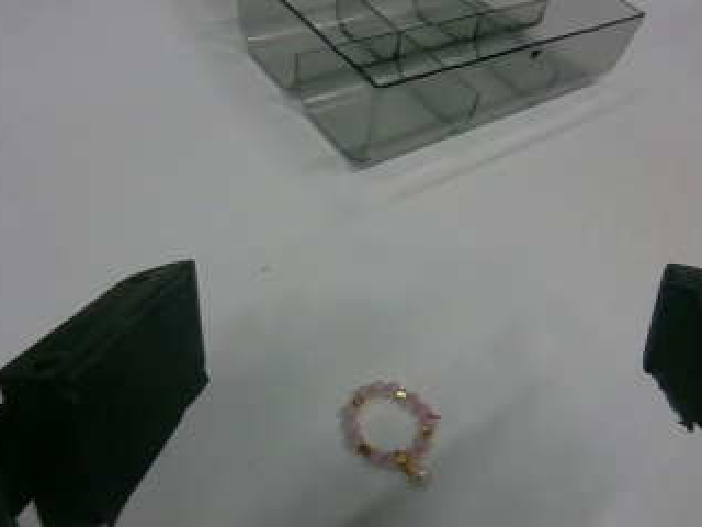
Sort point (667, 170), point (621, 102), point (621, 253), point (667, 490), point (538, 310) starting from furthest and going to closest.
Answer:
point (621, 102), point (667, 170), point (621, 253), point (538, 310), point (667, 490)

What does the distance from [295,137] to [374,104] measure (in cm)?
5.5

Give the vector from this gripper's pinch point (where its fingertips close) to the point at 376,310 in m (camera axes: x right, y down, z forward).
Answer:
(-0.007, 0.010, 0.062)

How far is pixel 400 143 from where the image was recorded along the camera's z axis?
0.219 m

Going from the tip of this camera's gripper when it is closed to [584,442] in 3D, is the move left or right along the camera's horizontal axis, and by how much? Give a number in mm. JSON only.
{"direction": "right", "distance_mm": 60}

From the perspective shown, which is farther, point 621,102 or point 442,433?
point 621,102

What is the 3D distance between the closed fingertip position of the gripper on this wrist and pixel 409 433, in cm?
5.8

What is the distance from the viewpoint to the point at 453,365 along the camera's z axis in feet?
0.538

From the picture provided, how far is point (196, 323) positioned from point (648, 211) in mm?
219

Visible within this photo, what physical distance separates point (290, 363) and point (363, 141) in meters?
0.100

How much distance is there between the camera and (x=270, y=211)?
199 mm

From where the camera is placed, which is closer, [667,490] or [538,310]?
[667,490]

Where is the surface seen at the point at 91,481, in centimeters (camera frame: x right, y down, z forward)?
(-3.4, 2.9, 6.5)

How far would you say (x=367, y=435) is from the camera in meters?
0.147

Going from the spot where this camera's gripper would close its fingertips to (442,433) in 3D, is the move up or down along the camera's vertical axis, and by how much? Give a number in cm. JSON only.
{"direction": "down", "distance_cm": 4.6}

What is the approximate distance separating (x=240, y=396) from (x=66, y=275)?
78 millimetres

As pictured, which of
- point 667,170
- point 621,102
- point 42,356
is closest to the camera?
point 42,356

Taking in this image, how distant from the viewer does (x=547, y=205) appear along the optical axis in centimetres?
21.7

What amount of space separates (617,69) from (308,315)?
27.2 centimetres

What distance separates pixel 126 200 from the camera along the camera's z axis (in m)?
0.195

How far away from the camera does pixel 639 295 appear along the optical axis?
190 mm

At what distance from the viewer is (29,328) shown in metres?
0.160

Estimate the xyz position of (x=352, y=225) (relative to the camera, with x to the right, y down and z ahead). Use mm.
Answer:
(1, -16, 199)

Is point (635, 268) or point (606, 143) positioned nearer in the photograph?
point (635, 268)

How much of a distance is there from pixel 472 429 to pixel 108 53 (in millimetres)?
253

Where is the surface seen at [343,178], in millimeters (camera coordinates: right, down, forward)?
(-3, -38, 214)

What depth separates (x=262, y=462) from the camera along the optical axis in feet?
0.461
